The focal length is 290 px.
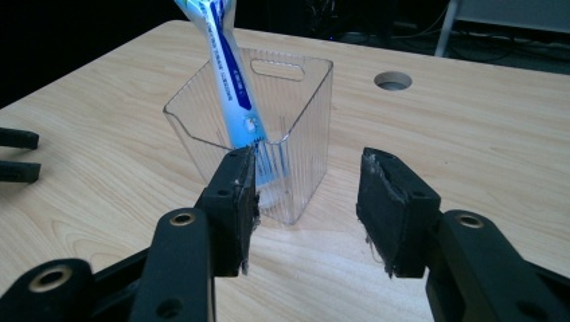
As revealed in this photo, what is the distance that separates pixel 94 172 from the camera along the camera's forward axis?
342 mm

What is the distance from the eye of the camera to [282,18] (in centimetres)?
140.1

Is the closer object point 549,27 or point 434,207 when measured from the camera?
point 434,207

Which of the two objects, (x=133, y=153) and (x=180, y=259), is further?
(x=133, y=153)

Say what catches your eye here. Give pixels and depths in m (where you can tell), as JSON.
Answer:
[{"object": "packet", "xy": [225, 74], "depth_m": 0.224}, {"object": "bin", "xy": [269, 134]}]

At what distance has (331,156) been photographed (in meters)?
0.313

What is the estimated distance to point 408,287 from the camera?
0.213 meters

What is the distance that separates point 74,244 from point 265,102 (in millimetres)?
227

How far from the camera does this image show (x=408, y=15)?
1811 mm

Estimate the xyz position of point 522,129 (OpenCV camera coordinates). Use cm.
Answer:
(25.4, -3.5, 30.8)

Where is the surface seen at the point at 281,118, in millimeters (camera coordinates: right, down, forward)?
(-2, -43, 290)

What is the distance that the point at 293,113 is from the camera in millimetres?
278

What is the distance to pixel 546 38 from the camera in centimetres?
157.1

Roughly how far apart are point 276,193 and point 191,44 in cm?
45.8

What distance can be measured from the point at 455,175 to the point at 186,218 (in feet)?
0.911

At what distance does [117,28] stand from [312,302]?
3.156 ft

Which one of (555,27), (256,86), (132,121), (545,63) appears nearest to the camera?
(256,86)

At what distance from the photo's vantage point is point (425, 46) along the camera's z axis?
166.2 cm
